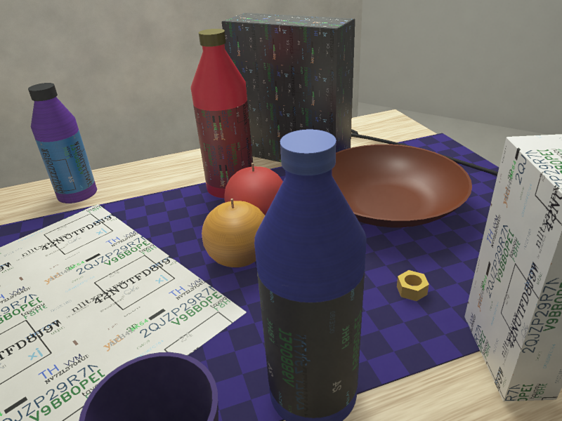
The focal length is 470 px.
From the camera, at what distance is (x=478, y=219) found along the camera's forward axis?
546 mm

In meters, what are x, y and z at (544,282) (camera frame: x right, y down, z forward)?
(0.161, 0.044, 0.284)

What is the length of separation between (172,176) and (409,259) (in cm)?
36.3

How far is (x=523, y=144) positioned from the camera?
0.312 m

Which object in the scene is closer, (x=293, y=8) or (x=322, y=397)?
(x=322, y=397)

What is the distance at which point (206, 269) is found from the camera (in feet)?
1.626

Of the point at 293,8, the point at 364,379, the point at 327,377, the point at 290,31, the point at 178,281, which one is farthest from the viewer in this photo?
the point at 293,8

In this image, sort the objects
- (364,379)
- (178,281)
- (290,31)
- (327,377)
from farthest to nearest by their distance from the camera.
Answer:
(290,31) > (178,281) > (364,379) > (327,377)

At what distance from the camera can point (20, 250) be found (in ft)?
1.777

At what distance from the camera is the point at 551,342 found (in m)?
0.313

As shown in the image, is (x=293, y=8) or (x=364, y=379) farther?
(x=293, y=8)

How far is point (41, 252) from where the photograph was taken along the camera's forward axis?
1.756ft

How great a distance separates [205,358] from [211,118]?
285mm

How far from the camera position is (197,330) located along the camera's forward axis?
424mm

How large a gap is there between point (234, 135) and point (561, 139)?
0.359 meters

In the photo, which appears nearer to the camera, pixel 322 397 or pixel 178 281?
pixel 322 397

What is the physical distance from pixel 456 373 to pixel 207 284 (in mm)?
245

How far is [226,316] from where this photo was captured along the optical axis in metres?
0.437

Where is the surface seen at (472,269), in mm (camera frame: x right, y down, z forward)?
(195, 60, 475)

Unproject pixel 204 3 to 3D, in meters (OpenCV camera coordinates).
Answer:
(-0.132, -0.354, 0.797)

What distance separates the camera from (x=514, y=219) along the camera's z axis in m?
0.318

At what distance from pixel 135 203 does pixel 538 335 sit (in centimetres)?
48.7

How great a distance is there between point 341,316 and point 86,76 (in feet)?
2.264
